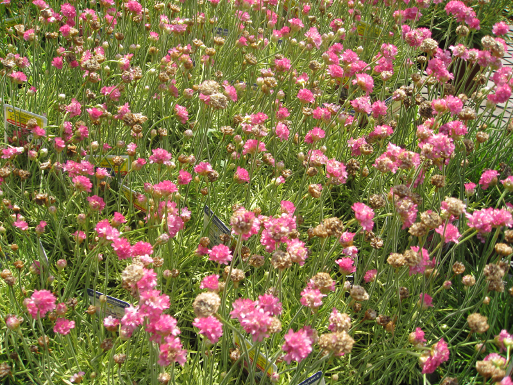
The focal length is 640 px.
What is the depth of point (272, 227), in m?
0.498
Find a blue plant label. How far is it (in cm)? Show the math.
Pixel: (109, 305)
Edges: (87, 293), (124, 312)
Span in pixels = √((124 − 87)² + (312 − 293)²) = 42 px
Real span ≈ 3.6 cm
Distance from the camera = focal length × real span ÷ span in pixels = 640 × 3.6 ÷ 42 = 54.9 cm
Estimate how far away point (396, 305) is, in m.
0.679
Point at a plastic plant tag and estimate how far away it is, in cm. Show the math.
Pixel: (260, 359)
Edges: (233, 336), (272, 373)
Span in pixels = √((272 − 233)² + (373 − 336)²) = 54 px
Real span ≈ 4.5 cm
Distance from the camera = focal length × real span ÷ span in pixels = 640 × 4.5 ÷ 54 = 53.3 cm
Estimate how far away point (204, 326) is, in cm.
44.6
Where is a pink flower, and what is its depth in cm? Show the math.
Pixel: (297, 344)
Edges: (286, 362), (309, 326)
Span in pixels = √((309 − 286)² + (362 − 326)²) = 43 px
Real span ≈ 3.0 cm
Distance from the camera = focal length × real span ÷ span in pixels = 640 × 3.0 ÷ 43 = 44.7 cm
